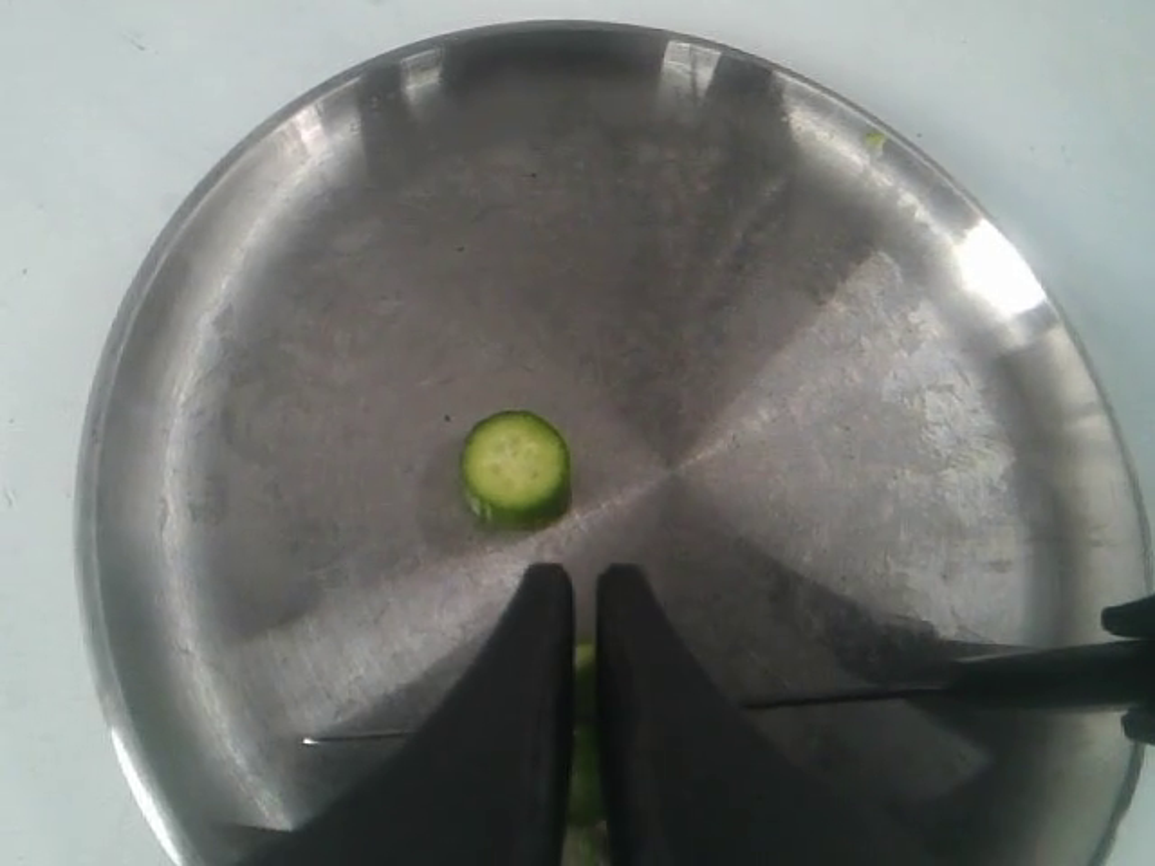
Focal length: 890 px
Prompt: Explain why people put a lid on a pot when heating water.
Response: A lid traps heat and steam, so the water boils faster.

Prompt: The cut round green slice at (517, 469) width? Give it in mm. Reply in plain English.
Response: The span of the cut round green slice at (517, 469) from edge to edge is 25 mm.

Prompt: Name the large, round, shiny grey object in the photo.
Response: A metal plate

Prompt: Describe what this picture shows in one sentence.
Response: A round green slice, which looks like cucumber, sits on a shiny metal plate on a pale surface, with dark gripper fingers and a thin, dark-handled tool in the foreground.

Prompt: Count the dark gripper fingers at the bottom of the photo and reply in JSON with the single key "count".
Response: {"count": 2}

